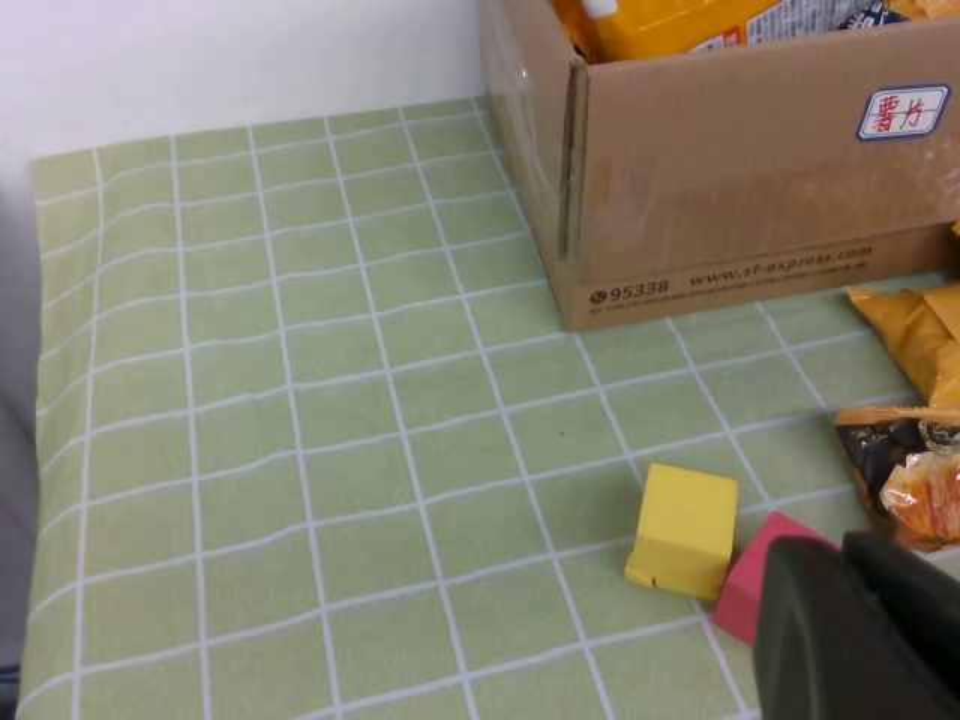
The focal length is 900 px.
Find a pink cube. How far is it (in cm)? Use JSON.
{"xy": [738, 603], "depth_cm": 35.3}
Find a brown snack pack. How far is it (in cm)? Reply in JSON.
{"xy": [902, 449], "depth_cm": 39.9}
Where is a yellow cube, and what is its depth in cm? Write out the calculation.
Position in the image: (687, 513)
Edge pixels: (671, 590), (699, 473)
Span in the image = √((699 − 671)² + (590 − 473)²) = 120 px
Physical span ≈ 5.1 cm
Depth = focal length × physical span ÷ span in the image = 900 × 5.1 ÷ 120 = 38.2 cm
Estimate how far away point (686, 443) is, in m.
0.438
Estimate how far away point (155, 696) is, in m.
0.363
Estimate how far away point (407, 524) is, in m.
0.411
